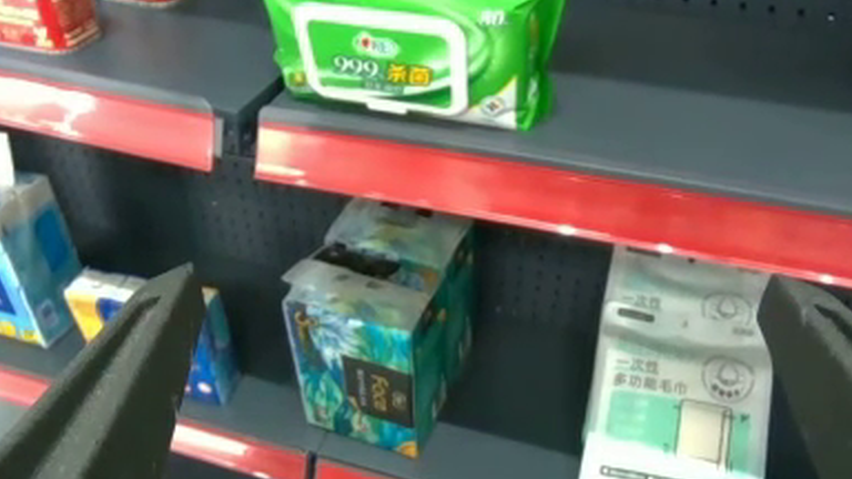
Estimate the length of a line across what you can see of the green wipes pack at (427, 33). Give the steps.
Real span: about 18.6 cm
Edge pixels: (271, 28), (555, 38)
Apparent span = sqrt((555 - 271)^2 + (38 - 28)^2) = 284 px
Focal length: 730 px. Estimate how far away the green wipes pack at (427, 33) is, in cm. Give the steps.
Depth = focal length * real span / apparent span = 730 * 18.6 / 284 = 47.8 cm
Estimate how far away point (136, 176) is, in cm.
93.2
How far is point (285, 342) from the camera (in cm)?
87.3
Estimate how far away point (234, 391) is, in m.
0.822
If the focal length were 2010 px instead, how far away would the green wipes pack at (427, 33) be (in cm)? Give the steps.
Depth = focal length * real span / apparent span = 2010 * 18.6 / 284 = 131.6 cm
